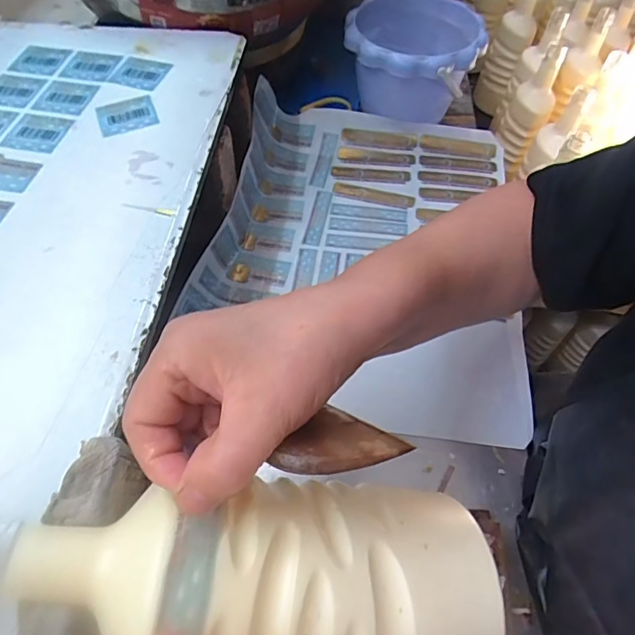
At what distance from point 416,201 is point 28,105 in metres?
0.377

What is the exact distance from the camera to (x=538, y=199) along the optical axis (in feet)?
1.073

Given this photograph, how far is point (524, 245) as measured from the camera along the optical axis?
307 mm

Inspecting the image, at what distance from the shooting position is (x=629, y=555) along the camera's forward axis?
0.769 feet

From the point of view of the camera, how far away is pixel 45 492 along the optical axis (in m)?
0.258

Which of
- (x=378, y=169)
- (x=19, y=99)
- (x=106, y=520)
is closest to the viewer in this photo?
(x=106, y=520)

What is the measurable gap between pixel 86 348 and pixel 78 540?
12.0 cm

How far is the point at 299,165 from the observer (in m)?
0.570

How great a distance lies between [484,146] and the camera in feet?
1.910

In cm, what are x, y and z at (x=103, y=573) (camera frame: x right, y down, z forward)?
(-8.9, 10.7, 20.7)

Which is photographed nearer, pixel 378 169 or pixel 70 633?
pixel 70 633

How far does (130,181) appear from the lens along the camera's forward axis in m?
0.374

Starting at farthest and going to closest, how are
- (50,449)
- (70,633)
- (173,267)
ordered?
(173,267) → (50,449) → (70,633)

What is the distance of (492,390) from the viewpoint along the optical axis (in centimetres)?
41.1

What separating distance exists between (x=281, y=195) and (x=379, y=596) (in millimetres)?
421

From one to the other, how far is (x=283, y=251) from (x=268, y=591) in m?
0.346

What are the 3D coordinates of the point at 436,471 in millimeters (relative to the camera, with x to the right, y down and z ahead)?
(95, 122, 388)

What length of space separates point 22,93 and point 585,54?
0.867 meters

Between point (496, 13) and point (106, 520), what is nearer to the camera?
point (106, 520)

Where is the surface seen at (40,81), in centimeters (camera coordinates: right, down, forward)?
(-24.6, -21.0, 44.1)

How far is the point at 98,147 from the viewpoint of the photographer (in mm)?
396

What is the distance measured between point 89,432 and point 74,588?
0.291ft

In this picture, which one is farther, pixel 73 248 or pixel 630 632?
pixel 73 248
